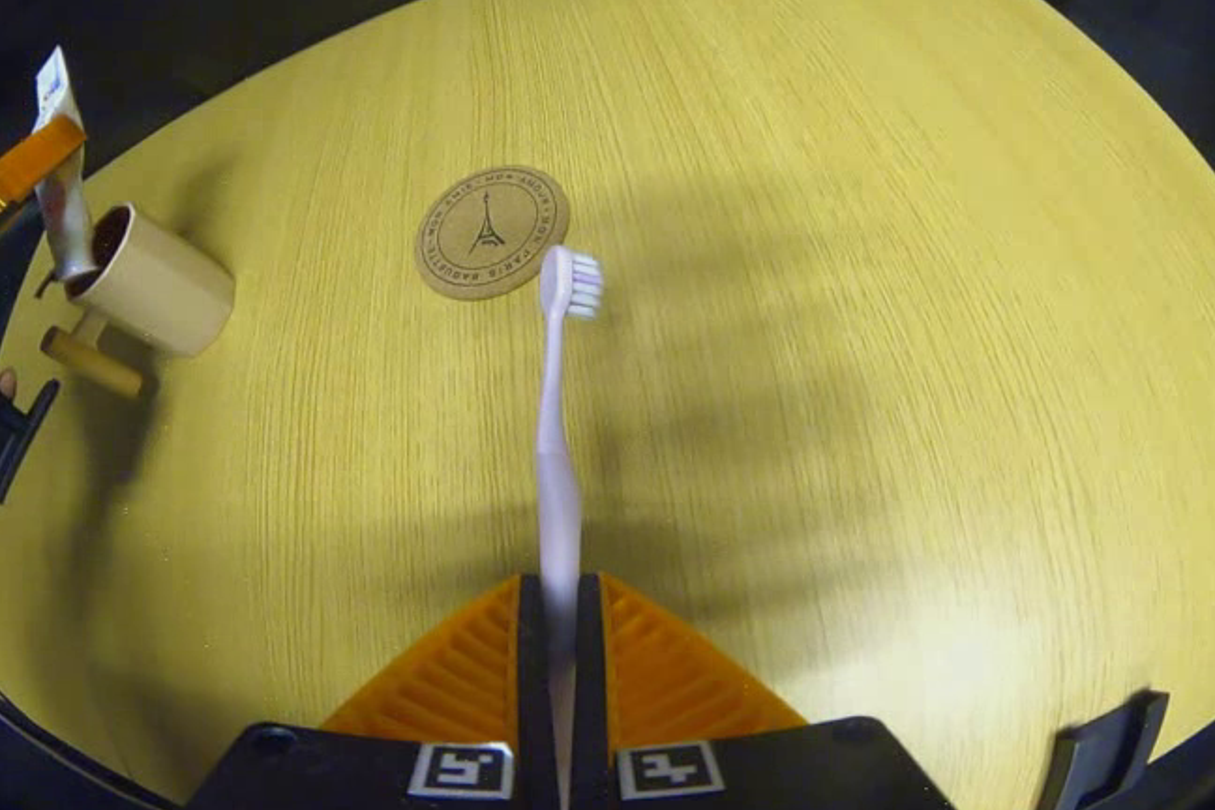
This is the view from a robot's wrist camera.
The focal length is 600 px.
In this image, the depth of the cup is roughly 31.7 cm.
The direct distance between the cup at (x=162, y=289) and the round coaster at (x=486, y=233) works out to 20.4 cm.
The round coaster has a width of 9.4 cm.
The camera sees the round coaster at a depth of 32.5 cm.
